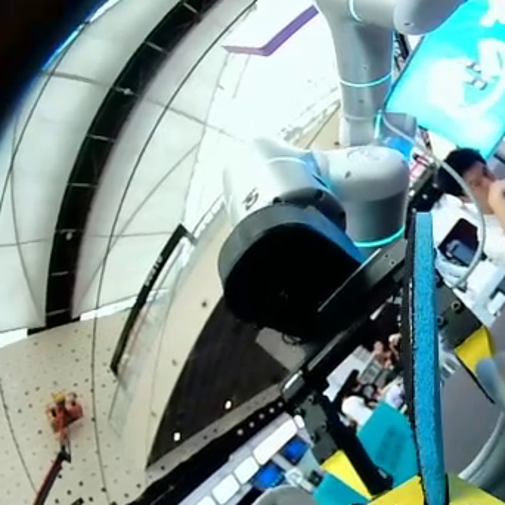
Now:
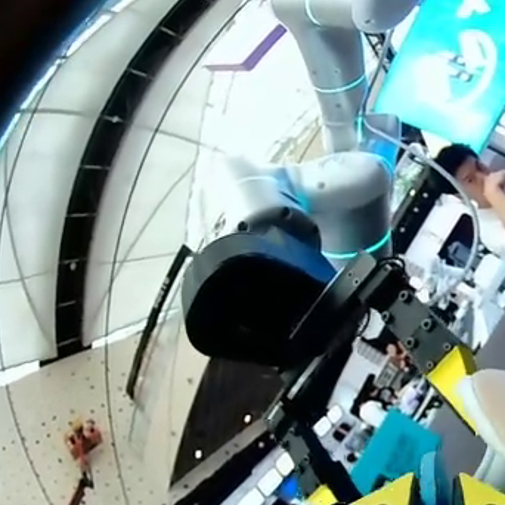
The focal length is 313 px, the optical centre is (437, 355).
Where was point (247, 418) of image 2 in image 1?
[228, 404]
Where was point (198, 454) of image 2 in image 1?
[177, 436]
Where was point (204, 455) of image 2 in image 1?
[182, 438]
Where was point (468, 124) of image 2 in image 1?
[479, 131]
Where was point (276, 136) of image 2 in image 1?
[284, 124]
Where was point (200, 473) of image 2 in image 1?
[177, 455]
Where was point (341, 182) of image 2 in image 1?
[366, 173]
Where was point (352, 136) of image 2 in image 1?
[369, 131]
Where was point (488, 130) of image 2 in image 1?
[497, 138]
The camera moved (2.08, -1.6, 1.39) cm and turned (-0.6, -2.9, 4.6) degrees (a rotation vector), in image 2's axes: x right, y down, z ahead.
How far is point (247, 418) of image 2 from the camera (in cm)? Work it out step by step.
Match in image 1: (228, 404)
Lens distortion: too large to triangulate
Depth ~ 634.6 cm
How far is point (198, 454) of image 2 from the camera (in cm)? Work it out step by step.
Match in image 1: (177, 436)
Lens distortion: too large to triangulate
Depth ~ 531.0 cm
